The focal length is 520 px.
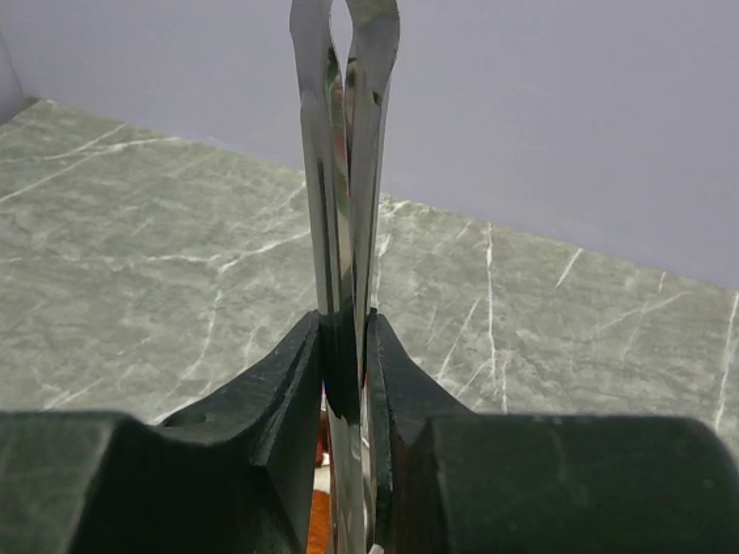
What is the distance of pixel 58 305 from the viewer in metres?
0.405

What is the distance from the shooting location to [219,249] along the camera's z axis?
0.461 metres

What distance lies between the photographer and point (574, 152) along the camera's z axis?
1.495 ft

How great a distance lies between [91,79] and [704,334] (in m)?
0.672

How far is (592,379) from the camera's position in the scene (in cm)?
41.1

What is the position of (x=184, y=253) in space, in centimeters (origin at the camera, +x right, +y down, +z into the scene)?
(-16.5, -2.1, 45.5)

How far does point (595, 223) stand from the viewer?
0.497 m

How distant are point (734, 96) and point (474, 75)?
196mm

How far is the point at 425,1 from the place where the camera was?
405 millimetres

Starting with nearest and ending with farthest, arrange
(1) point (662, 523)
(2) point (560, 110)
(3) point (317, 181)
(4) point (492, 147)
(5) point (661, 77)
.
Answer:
1. (1) point (662, 523)
2. (3) point (317, 181)
3. (5) point (661, 77)
4. (2) point (560, 110)
5. (4) point (492, 147)

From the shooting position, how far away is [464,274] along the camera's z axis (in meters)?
0.471

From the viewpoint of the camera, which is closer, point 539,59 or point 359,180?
point 359,180

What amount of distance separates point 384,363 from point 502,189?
1.408 ft

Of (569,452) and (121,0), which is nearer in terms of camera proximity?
(569,452)

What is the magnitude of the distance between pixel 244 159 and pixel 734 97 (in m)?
0.445

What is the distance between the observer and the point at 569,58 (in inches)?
15.88

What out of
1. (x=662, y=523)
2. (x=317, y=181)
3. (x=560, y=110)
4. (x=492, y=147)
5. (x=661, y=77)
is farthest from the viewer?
(x=492, y=147)

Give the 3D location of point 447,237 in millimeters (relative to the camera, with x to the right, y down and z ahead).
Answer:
(76, -38, 502)

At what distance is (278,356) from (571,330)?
1.263ft

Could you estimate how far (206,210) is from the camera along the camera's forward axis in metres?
0.494

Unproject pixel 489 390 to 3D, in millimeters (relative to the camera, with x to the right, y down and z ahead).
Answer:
(91, 86, 394)

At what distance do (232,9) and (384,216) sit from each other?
9.33 inches
